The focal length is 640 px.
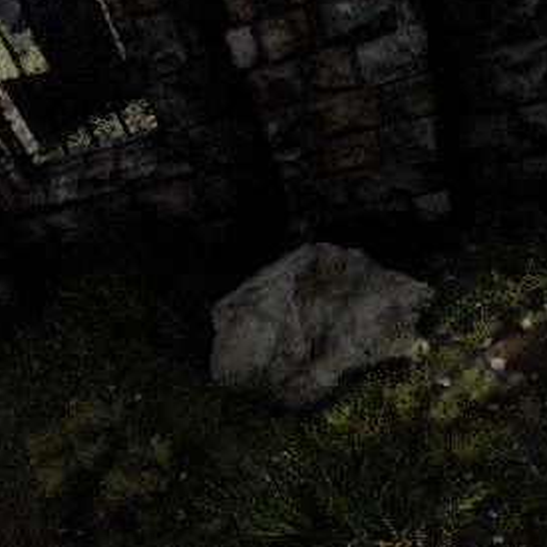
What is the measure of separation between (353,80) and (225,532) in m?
3.41

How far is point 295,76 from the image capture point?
512 cm

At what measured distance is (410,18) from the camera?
479 cm

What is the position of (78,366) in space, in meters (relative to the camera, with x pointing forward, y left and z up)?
(5.65, 1.80, -0.89)

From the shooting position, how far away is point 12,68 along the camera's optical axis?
14349mm

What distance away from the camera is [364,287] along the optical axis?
17.2ft

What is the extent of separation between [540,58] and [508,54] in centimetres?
23

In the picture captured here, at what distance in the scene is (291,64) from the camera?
507 cm

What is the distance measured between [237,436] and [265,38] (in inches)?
116

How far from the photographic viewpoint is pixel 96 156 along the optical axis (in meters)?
6.45

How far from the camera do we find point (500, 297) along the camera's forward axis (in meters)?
5.05

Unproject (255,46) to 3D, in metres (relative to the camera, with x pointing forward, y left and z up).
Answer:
(4.99, 0.16, 1.60)

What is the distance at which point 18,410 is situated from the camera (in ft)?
18.9

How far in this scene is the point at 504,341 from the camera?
4694 mm

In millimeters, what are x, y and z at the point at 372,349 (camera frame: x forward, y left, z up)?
(4826, -730, -608)
